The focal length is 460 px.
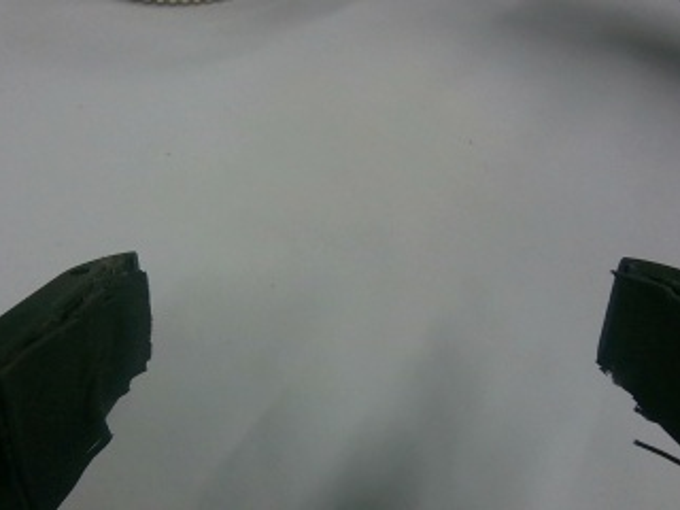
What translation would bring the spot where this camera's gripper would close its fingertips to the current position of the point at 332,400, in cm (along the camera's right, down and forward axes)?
(-0.9, 3.7, 2.8)

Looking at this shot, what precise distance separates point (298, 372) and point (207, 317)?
0.116 ft

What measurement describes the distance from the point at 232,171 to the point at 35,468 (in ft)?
0.498

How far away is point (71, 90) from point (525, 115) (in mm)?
236

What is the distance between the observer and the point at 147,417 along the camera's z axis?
0.422 ft

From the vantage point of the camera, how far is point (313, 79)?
24.9 cm

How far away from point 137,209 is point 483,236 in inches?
5.53

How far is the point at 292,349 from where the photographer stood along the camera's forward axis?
15.0cm

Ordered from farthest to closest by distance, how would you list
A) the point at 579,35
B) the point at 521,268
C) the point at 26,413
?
the point at 579,35
the point at 521,268
the point at 26,413

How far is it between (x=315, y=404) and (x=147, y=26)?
231mm

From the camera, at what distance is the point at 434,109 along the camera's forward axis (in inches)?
9.90

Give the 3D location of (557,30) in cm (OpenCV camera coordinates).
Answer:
(16.3, -16.8, 34.7)

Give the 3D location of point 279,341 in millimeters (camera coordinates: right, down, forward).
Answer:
(-20, 28, 151)

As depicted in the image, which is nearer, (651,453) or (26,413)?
(26,413)

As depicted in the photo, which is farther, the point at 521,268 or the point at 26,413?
the point at 521,268

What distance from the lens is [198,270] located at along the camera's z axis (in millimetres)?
162

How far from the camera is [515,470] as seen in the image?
13.9 cm

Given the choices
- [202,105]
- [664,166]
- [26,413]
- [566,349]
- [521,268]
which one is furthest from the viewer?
[664,166]

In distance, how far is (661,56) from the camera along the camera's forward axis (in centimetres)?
35.1

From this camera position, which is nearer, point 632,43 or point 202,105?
point 202,105

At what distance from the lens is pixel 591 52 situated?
33.2cm

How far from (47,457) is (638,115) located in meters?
0.339

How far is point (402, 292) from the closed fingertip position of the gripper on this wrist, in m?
0.061

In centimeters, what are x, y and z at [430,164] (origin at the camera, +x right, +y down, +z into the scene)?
(4.3, -4.3, 22.2)

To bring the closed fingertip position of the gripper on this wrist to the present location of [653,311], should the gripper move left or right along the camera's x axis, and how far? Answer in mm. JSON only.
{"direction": "right", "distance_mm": 45}

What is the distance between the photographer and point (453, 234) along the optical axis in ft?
0.639

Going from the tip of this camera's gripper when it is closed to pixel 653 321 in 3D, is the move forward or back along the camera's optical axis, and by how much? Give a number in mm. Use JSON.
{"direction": "back", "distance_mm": 37}
